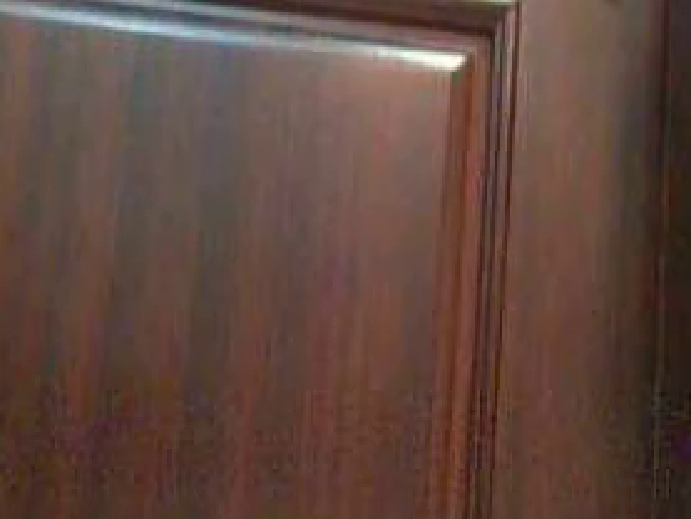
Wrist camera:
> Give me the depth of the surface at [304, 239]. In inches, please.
23.4
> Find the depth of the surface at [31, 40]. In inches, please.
24.1
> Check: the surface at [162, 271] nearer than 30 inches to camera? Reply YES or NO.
YES
